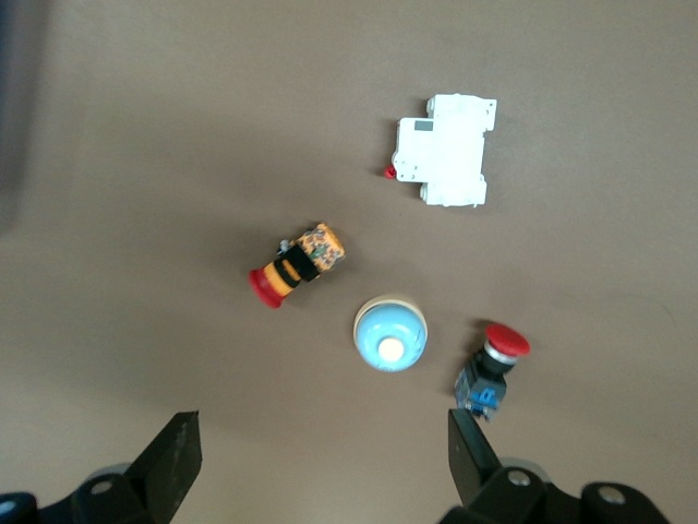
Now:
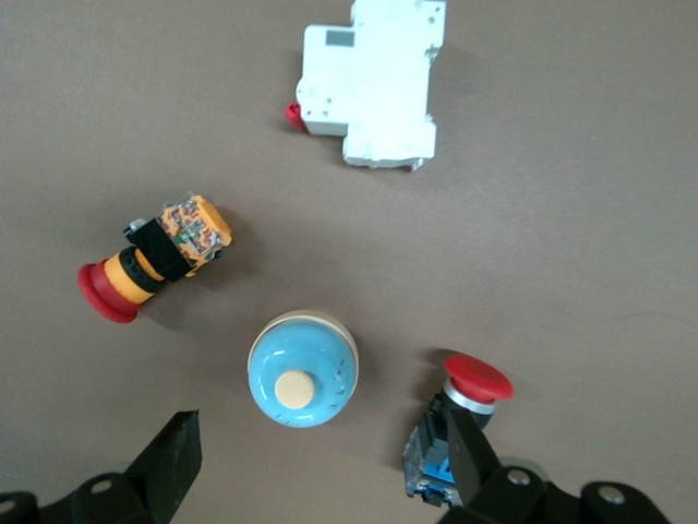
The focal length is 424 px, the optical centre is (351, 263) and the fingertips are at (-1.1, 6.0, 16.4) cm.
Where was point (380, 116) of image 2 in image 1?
[450, 177]
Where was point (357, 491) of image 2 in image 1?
[423, 409]
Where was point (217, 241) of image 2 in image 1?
[338, 257]
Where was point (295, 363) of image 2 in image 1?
[389, 333]
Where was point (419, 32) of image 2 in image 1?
[478, 120]
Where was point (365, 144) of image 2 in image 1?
[440, 196]
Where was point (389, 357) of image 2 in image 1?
[447, 324]
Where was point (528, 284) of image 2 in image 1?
[544, 277]
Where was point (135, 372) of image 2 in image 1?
[278, 337]
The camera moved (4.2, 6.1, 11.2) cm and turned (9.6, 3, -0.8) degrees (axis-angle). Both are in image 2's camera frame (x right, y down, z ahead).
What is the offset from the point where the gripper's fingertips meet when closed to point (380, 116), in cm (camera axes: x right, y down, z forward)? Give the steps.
Match in image 1: (450, 177)
Lens distortion: small
Corrected for the turn = (450, 177) rotated by (-9.6, -3, 0.8) degrees = (426, 251)
Parallax in y = 251 − 116 = 135 px
Pixels from centre = 251 − 263 = -12 px
Depth = (focal length × move down − pixels from centre × move ahead) / parallax = (424 × 6.1 − (-12) × 11.2) / 135 = (2586.4 − (-134.4)) / 135 = 2720.8 / 135 = 20.2 cm
Right of the camera = (x − centre x) × depth / focal length = (380 − 351) × 20.2 / 424 = 1.4 cm
Down from the camera = (y − centre y) × depth / focal length = (116 − 263) × 20.2 / 424 = -7.0 cm
From the fingertips = (right, down, depth) − fingertips = (1.4, -7.0, 20.2) − (-1.1, 6.0, 16.4) = (2.5, -13.0, 3.8) cm
Between the fingers? no
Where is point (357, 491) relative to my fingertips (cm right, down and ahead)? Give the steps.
Match in image 1: (423, 409)
Lens distortion: small
Corrected for the turn = (423, 409) rotated by (-9.6, -3, 0.8) degrees = (402, 494)
Parallax in x = 402 − 357 = 45 px
Pixels from centre = 402 − 351 = 51 px
Depth = (focal length × move right − pixels from centre × move ahead) / parallax = (424 × 4.2 − 51 × 11.2) / 45 = (1780.8 − 571.2) / 45 = 1209.6 / 45 = 26.9 cm
Right of the camera = (x − centre x) × depth / focal length = (357 − 351) × 26.9 / 424 = 0.4 cm
Down from the camera = (y − centre y) × depth / focal length = (491 − 263) × 26.9 / 424 = 14.5 cm
From the fingertips = (right, down, depth) − fingertips = (0.4, 14.5, 26.9) − (-1.1, 6.0, 16.4) = (1.5, 8.5, 10.5) cm
Between the fingers? no
